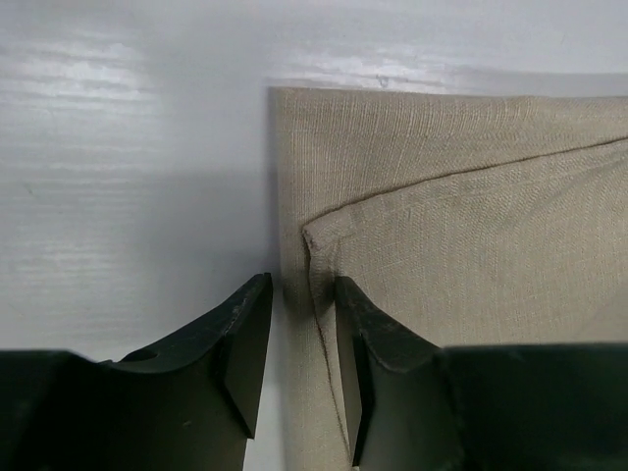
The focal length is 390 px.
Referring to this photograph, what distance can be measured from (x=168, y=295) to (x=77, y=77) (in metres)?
0.08

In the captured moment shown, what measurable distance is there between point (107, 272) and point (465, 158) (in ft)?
0.46

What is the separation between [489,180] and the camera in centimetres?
15.4

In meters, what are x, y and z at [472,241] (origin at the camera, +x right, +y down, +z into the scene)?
(0.067, 0.000, 0.165)

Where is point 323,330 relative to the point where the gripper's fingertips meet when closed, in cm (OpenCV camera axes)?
(0.9, 2.1, 1.1)

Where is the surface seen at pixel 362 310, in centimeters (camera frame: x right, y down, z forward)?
(1.2, 1.9, 10.4)

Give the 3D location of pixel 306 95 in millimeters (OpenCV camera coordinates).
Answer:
(-3, -49, 128)

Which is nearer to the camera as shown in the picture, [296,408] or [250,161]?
[250,161]

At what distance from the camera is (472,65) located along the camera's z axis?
0.14 meters

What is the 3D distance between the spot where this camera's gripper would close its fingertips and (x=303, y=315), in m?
0.02

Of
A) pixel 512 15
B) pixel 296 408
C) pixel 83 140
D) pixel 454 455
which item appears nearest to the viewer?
pixel 454 455

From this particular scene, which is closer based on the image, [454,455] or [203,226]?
[454,455]

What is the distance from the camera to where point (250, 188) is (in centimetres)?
13.6

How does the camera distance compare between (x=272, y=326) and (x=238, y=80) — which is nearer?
(x=238, y=80)

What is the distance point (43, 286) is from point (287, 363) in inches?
3.78

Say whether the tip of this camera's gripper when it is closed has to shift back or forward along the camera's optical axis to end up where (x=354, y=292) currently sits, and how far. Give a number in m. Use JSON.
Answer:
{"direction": "back", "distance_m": 0.029}

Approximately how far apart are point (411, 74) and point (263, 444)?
0.17 m

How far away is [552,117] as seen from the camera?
0.496ft

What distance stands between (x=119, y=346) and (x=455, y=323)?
5.69 inches

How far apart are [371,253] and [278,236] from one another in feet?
0.13

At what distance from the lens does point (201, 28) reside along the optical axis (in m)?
0.12

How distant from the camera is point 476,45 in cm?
13.9

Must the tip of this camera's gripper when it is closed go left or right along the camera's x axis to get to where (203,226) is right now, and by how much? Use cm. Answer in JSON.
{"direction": "left", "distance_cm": 3.4}

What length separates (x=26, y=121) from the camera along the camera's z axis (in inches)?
4.41

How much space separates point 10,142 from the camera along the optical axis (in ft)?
0.37

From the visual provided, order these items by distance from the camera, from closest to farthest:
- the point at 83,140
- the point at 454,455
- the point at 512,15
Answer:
1. the point at 454,455
2. the point at 83,140
3. the point at 512,15

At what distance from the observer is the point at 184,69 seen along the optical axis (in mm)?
118
